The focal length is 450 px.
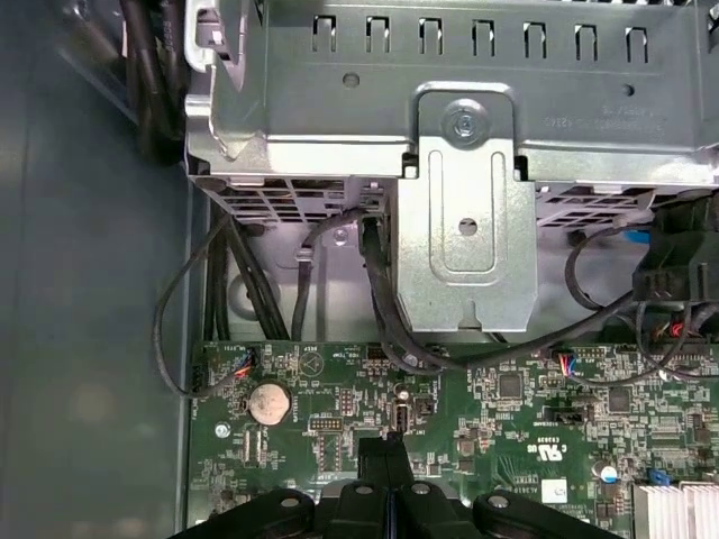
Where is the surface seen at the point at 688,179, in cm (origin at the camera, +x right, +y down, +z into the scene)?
(12.0, -3.5, 16.0)

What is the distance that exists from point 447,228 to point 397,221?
0.017 meters

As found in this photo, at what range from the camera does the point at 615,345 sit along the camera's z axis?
0.767ft

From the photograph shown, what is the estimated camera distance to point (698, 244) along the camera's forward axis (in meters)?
0.163

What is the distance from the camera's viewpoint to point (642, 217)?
0.208 m

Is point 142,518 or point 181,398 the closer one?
point 142,518

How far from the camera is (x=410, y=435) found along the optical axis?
0.741 ft

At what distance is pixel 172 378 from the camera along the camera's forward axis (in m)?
0.191

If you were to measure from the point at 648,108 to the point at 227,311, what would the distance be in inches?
8.34

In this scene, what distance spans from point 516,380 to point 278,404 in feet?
0.400

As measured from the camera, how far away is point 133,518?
169mm

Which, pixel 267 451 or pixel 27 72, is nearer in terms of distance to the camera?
pixel 27 72

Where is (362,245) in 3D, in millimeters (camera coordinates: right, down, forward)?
(2, -12, 182)

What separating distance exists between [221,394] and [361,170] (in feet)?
0.455

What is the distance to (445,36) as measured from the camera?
0.519 ft

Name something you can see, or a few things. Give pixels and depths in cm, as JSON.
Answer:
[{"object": "coin battery", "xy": [271, 401], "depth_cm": 21.9}]

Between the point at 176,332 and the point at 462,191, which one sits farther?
the point at 176,332

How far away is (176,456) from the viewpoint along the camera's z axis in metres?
0.214
